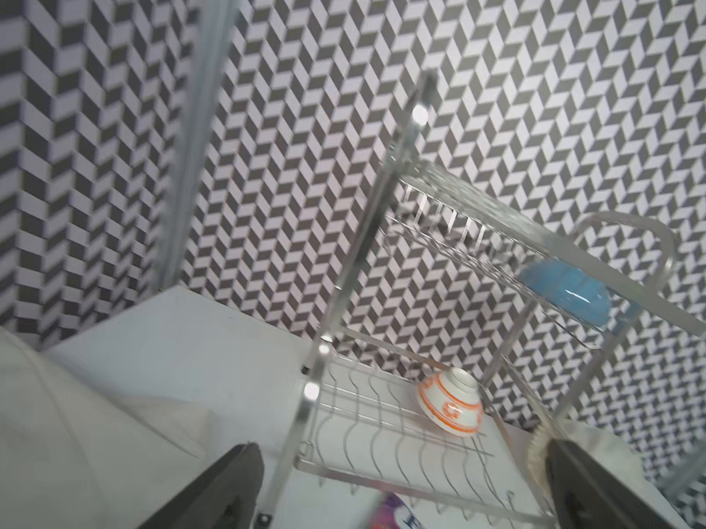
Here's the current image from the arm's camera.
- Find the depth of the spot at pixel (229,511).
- Close to 8.0 cm.
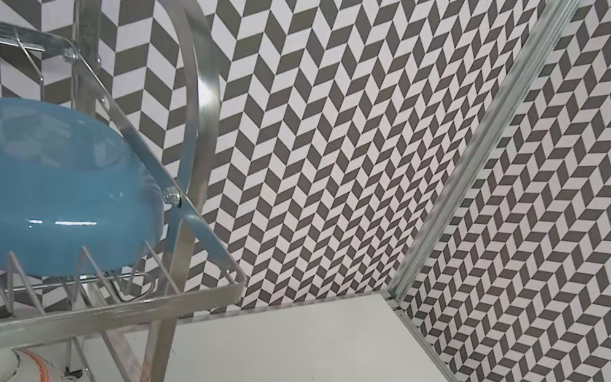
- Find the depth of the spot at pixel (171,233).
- Close to 23.6 cm.
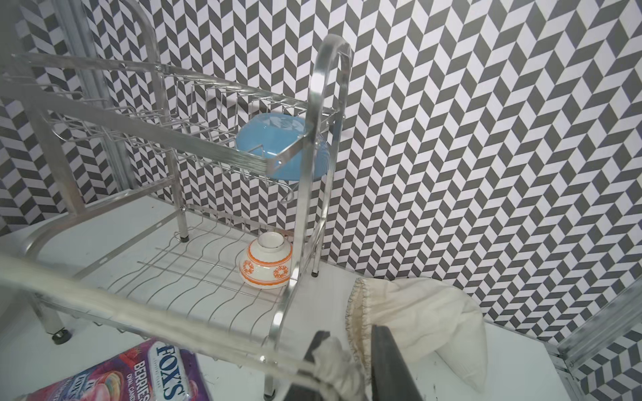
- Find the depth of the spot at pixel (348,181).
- Close to 47.6 cm.
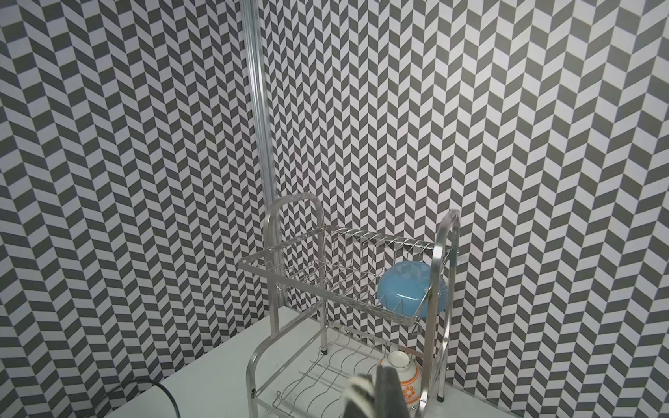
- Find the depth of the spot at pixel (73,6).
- Close to 49.2 cm.
